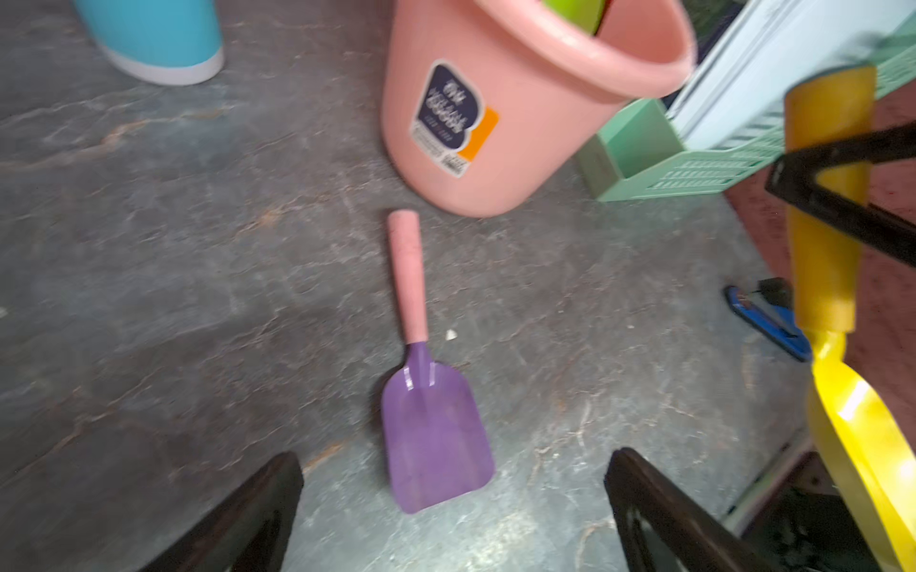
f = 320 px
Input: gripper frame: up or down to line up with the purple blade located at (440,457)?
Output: It's down in the gripper's frame.
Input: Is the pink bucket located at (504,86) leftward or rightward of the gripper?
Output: Going by the photo, right.
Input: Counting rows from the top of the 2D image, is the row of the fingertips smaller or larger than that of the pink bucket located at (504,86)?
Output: The row number is larger for the fingertips.
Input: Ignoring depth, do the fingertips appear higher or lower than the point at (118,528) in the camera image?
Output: The fingertips are higher in the camera image.
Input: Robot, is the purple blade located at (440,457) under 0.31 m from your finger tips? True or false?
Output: True
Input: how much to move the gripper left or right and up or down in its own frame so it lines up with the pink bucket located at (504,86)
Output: Move 0.029 m to the right and 0.099 m up.
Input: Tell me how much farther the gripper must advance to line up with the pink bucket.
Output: Approximately 0.153 m.
